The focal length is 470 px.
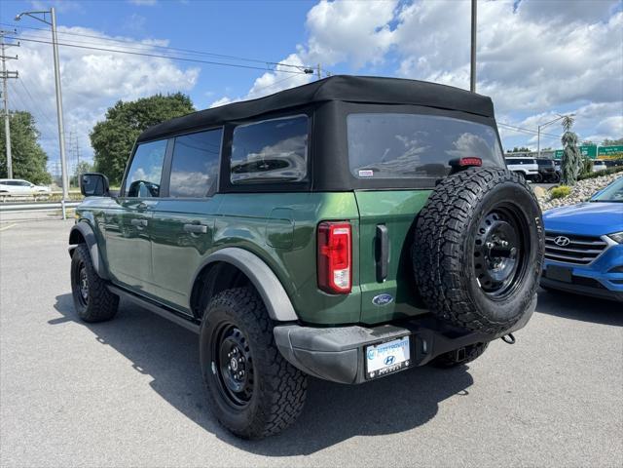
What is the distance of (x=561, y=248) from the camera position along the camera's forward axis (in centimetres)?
522

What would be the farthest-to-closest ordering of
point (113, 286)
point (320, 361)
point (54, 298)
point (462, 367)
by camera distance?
point (54, 298)
point (113, 286)
point (462, 367)
point (320, 361)

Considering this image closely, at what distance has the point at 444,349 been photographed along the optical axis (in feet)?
8.79

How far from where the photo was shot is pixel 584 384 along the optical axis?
11.4 feet

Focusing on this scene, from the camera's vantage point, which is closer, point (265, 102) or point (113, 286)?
point (265, 102)

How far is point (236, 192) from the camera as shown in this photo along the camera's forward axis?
306cm

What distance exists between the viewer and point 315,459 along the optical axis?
8.66ft

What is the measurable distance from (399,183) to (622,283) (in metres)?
3.44

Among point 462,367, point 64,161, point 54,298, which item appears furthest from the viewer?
point 64,161

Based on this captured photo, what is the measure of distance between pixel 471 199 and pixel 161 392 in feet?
8.57

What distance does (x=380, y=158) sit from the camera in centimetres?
270

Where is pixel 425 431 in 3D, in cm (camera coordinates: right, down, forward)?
(71, 122, 291)

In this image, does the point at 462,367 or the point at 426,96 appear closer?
the point at 426,96

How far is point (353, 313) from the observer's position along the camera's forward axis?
2451 millimetres

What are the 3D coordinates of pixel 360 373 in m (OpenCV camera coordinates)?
(0.25, 0.70, 2.36)

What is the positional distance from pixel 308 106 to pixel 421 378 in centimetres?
231

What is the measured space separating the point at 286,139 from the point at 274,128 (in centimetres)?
15

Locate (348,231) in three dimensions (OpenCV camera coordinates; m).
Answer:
(0.19, -0.01, 2.37)

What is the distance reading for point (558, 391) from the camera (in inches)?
133

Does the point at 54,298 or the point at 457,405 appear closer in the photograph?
the point at 457,405

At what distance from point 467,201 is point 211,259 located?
61.6 inches

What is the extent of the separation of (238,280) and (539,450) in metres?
2.07

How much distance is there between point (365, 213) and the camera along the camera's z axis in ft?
7.98
